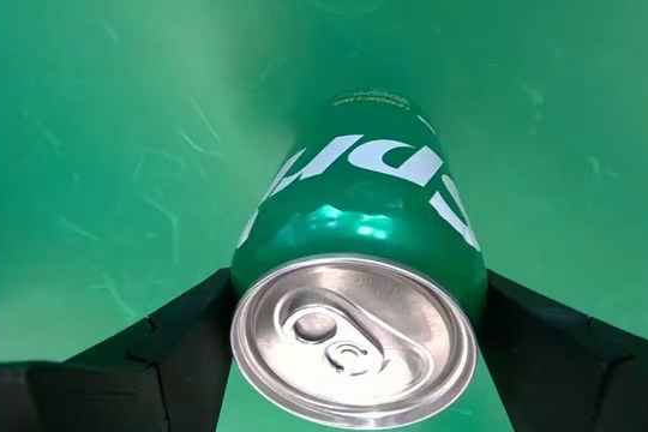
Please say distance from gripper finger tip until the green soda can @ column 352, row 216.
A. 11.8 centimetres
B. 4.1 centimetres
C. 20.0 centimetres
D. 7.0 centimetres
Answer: B.
